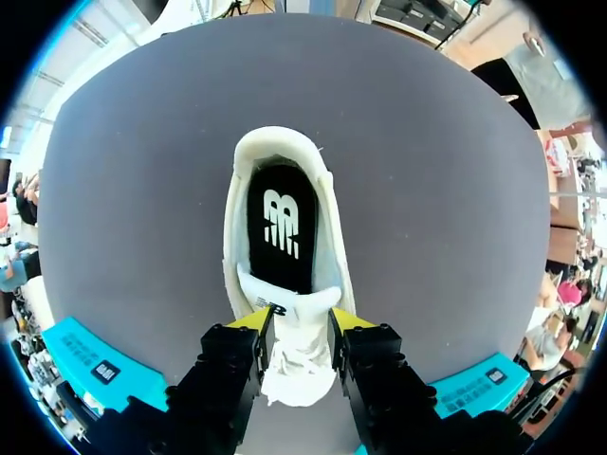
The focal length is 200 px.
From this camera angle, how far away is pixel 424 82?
0.660ft

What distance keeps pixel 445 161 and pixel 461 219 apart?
3.31 inches

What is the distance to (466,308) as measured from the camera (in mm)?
229

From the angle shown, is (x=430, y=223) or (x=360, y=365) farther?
(x=430, y=223)

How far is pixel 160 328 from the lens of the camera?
0.215 meters

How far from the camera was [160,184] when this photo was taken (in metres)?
0.202

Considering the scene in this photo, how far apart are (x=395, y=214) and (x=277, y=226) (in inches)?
5.42

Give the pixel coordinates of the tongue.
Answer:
[296, 308]

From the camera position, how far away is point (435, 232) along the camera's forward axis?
0.712 feet

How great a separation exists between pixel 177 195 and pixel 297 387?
25.1cm

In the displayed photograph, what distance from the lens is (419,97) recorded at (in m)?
0.203

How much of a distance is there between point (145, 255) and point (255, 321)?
0.218 meters

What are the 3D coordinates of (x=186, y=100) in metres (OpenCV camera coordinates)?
(-0.155, -0.177, 0.194)

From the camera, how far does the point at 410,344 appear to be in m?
0.228

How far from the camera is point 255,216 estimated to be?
0.165m

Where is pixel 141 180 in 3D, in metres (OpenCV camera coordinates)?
(-0.215, -0.069, 0.200)

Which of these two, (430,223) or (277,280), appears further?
(430,223)

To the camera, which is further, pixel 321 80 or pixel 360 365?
pixel 321 80
